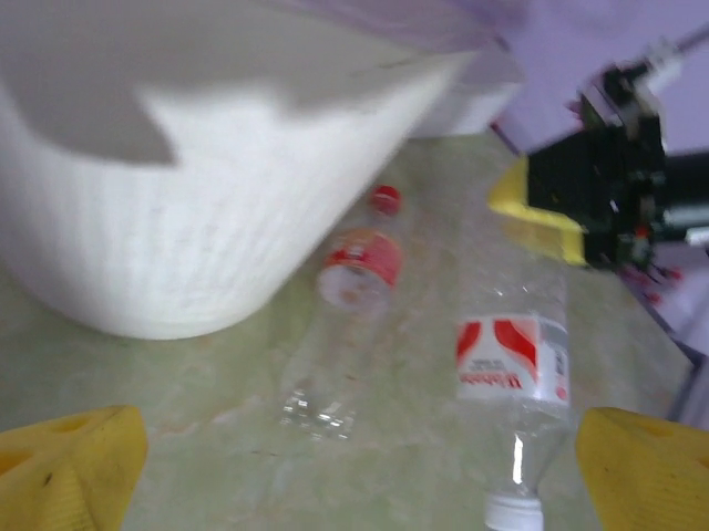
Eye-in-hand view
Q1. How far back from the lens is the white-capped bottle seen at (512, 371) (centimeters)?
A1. 25.2

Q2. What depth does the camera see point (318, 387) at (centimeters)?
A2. 31.0

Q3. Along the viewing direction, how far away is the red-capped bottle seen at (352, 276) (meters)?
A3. 0.337

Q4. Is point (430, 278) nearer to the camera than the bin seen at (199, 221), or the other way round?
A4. bin seen at (199, 221)

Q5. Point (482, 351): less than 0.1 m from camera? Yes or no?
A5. No

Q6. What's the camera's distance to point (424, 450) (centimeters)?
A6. 34.3

